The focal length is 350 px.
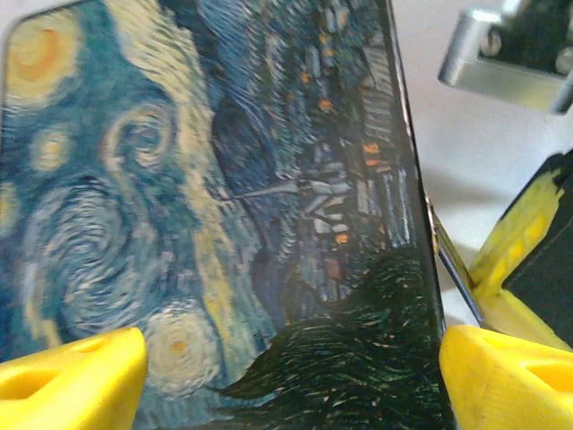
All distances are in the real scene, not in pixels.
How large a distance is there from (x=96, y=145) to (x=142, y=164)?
0.025 meters

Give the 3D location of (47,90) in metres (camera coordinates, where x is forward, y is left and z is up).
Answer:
(0.157, 0.108, 0.056)

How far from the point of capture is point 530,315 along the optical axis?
124mm

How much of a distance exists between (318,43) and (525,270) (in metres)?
0.109

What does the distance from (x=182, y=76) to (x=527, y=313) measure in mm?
159

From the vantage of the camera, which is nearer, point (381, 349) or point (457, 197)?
point (381, 349)

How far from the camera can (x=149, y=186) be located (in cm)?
13.8

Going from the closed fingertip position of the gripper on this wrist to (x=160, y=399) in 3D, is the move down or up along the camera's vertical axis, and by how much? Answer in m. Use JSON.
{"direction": "down", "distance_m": 0.031}

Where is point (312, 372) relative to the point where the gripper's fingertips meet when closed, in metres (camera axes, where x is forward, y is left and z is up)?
(0.022, -0.007, -0.017)

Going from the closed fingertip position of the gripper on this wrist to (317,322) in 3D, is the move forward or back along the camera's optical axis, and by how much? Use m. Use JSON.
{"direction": "forward", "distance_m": 0.023}

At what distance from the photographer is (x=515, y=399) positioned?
0.212 ft

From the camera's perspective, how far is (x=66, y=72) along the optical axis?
0.514 ft

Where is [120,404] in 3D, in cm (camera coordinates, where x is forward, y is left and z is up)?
(8.2, 3.9, -4.5)

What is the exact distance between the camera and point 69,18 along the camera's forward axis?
0.161 m

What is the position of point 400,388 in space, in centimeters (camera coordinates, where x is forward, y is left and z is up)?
(11.0, -3.6, -5.5)

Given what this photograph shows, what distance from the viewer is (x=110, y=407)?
7.7 centimetres

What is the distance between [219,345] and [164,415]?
32mm

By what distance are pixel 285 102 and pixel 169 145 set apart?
0.049 m

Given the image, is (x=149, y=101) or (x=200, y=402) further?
(x=149, y=101)

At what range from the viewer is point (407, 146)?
118 millimetres

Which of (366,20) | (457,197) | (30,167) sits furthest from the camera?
(457,197)

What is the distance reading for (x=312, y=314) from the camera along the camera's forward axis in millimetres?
117

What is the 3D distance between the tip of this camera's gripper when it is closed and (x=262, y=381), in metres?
0.034

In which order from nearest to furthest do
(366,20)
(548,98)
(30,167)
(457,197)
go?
(548,98) < (366,20) < (30,167) < (457,197)

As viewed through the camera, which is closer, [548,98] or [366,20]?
[548,98]

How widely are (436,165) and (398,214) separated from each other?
0.323 ft

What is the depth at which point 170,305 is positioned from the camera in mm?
129
